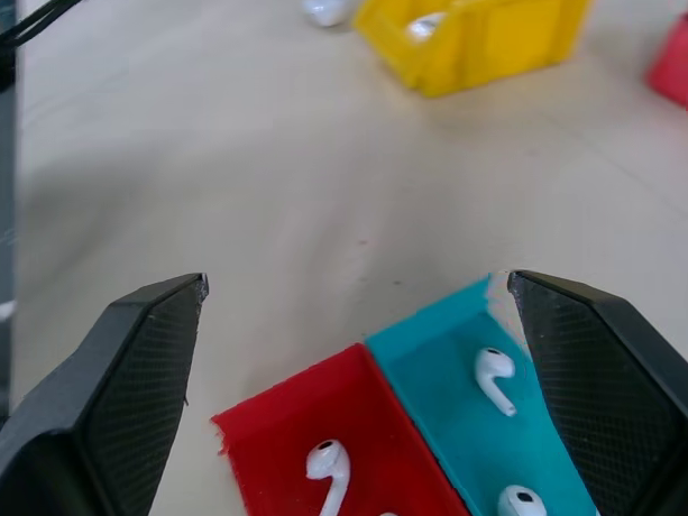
> How far from the camera would you say the surface at (593, 301) is in inches?
2.9in.
> Need depth of the surface at (227, 451) from the camera. Report lengths in inches.
7.4in.
> The surface at (625, 440) from the surface at (341, 422), distance in inches?
5.7in.
> Can you tell me which is farther away, the surface at (312, 494) or the surface at (29, 112)?
The surface at (29, 112).
